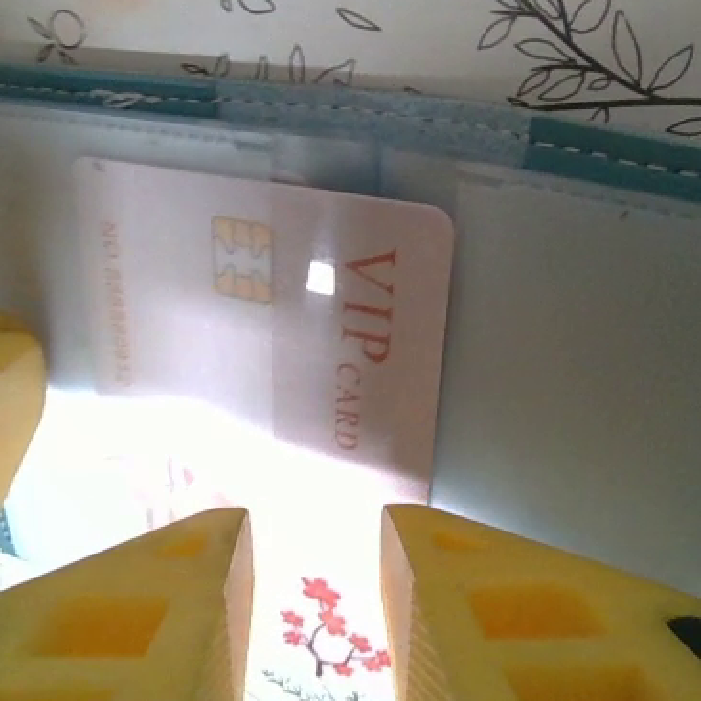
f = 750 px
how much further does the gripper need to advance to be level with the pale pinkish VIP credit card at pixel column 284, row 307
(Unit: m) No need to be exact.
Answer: 0.02 m
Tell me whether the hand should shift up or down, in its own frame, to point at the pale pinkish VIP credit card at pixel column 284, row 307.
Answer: up
